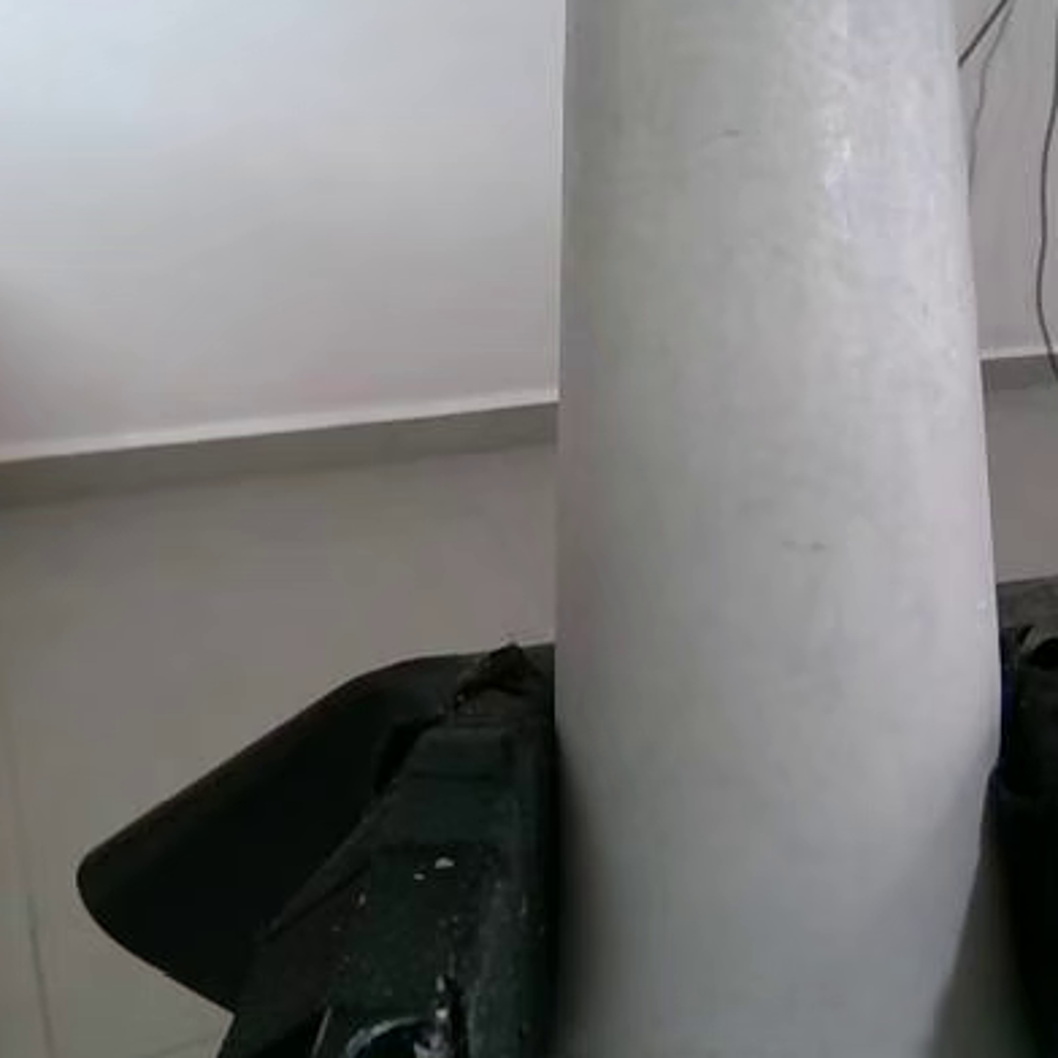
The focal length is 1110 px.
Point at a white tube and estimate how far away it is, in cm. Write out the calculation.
Pixel: (777, 639)
Edges: (561, 584), (991, 584)
Apparent size = 991 - 561 = 430 px
True size ≈ 3.1 cm
Depth = focal length × true size / apparent size = 1110 × 3.1 / 430 = 8.0 cm
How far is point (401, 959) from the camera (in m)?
0.06
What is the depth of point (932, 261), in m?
0.08
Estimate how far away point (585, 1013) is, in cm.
7.8
